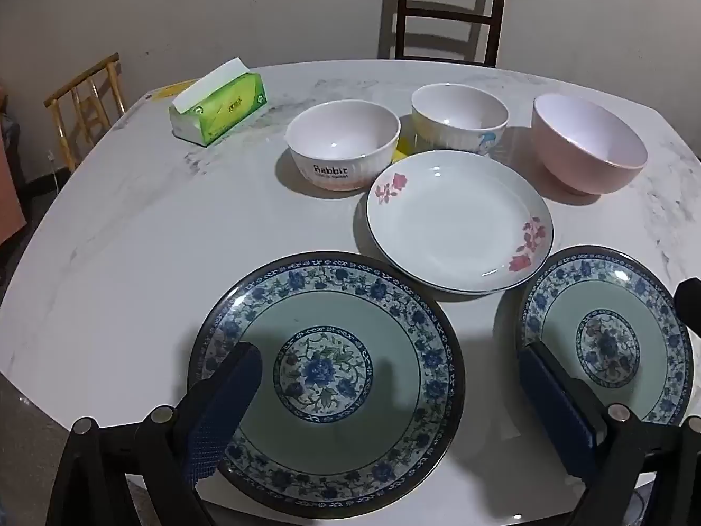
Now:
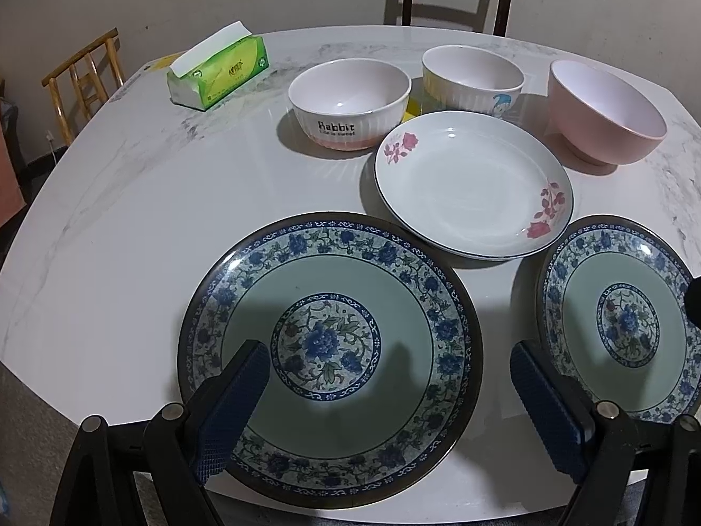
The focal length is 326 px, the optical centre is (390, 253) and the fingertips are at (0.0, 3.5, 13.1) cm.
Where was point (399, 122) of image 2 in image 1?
[389, 163]
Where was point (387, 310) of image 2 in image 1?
[379, 341]
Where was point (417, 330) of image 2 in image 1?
[406, 359]
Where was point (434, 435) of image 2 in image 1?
[422, 453]
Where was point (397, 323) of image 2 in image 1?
[388, 352]
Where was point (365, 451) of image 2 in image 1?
[360, 467]
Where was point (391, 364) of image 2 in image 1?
[382, 389]
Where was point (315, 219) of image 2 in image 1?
[312, 258]
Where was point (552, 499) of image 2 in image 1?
[542, 511]
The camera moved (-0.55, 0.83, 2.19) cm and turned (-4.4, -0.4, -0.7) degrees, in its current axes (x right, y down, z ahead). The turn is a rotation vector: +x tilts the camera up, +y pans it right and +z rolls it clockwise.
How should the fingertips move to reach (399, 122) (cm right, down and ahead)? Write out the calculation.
In image 1: (389, 163)
Lens distortion: too large to triangulate
Estimated depth ≈ 28.4 cm
Right of the camera ≈ 0.8 cm
Down from the camera ≈ -12.1 cm
From the fingertips = (right, down, depth) − fingertips = (0.8, -12.1, 28.4) − (0.0, 3.5, 13.1) = (0.8, -15.6, 15.3) cm
Between the fingers? no
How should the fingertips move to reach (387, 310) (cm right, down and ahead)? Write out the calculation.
In image 1: (379, 341)
Lens distortion: small
Without the rotation = (379, 341) rotated by (4.4, 0.4, 0.7) degrees = (381, 314)
Shift in x = 381 − 387 = -6 px, too small to triangulate
Estimated depth ≈ 21.4 cm
Right of the camera = (x − centre x) × depth ÷ focal length = (387 − 390) × 21.4 ÷ 326 = -0.2 cm
Down from the camera = (y − centre y) × depth ÷ focal length = (310 − 253) × 21.4 ÷ 326 = 3.7 cm
From the fingertips = (right, down, depth) − fingertips = (-0.2, 3.7, 21.4) − (0.0, 3.5, 13.1) = (-0.2, 0.2, 8.3) cm
Between the fingers? no
